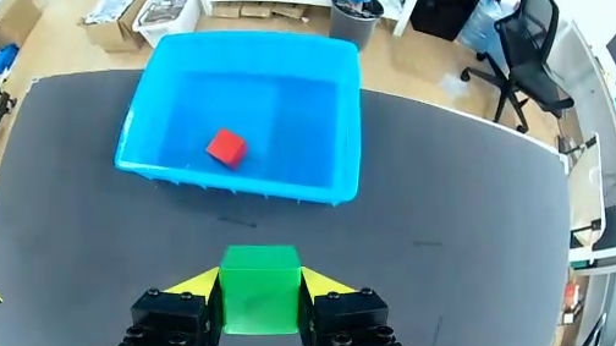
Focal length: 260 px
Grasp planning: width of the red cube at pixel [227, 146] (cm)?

around 3.5 centimeters

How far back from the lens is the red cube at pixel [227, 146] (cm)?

around 25.5 centimeters

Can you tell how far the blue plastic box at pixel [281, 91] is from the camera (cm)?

around 29.9 centimeters

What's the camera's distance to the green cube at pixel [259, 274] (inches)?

around 3.8 inches

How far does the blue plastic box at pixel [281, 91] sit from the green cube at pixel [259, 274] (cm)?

around 24.7 centimeters

